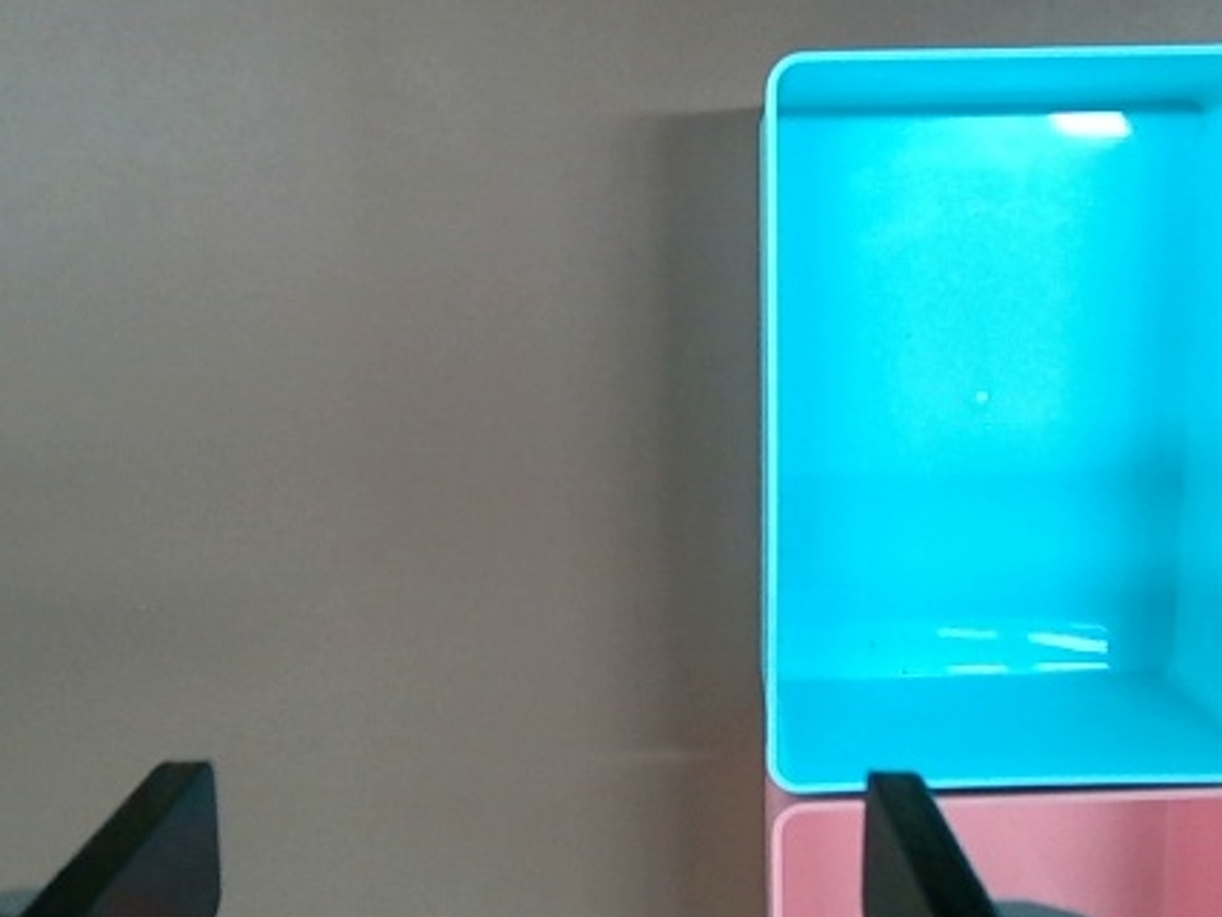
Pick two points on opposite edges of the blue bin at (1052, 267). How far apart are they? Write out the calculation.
Real size: about 31.4 cm
Opposite edges: (1056, 48), (1061, 782)
Size in the image = sqrt((1061 - 1056)^2 + (782 - 48)^2) = 734 px
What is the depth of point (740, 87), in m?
0.543
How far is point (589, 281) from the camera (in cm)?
55.6
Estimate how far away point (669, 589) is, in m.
0.576
